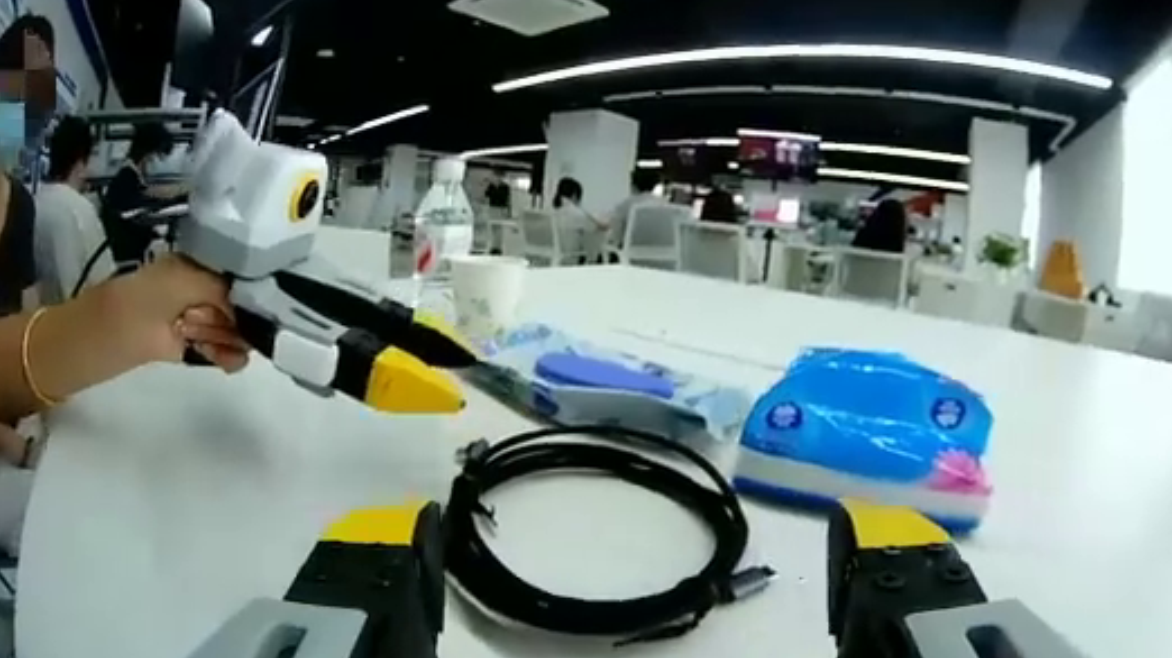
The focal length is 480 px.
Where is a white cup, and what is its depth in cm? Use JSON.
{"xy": [486, 279], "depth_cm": 39.8}
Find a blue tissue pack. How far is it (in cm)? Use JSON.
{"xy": [856, 423], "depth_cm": 20.7}
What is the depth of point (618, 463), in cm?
23.2
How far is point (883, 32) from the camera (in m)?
3.209
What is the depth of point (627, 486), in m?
0.227
